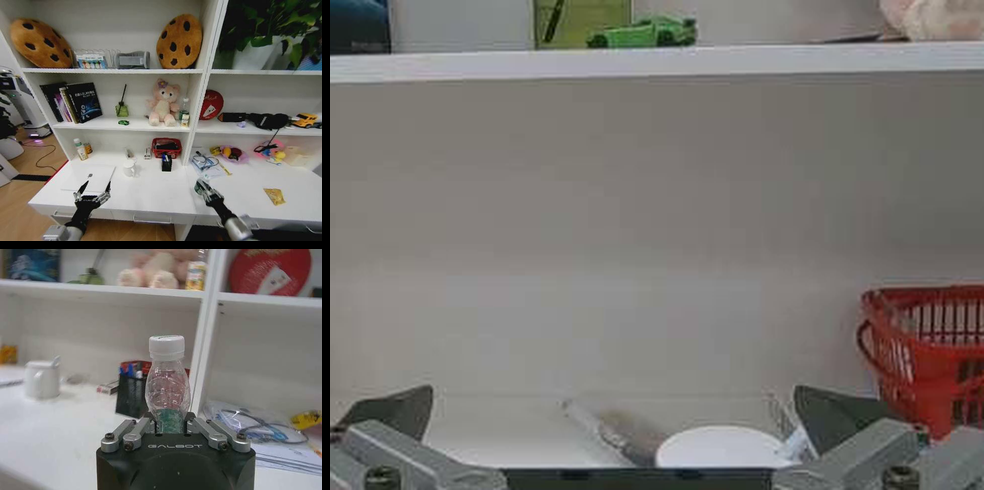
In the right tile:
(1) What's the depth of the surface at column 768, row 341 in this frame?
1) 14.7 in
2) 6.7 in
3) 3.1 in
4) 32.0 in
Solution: 4
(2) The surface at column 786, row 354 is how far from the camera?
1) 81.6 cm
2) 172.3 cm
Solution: 1
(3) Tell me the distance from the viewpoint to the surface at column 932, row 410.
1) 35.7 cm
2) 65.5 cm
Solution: 2
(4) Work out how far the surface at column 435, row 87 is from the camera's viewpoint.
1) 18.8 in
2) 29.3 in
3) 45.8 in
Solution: 2
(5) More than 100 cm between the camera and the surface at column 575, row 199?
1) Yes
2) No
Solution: 2
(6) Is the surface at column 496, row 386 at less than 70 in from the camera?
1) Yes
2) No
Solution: 1
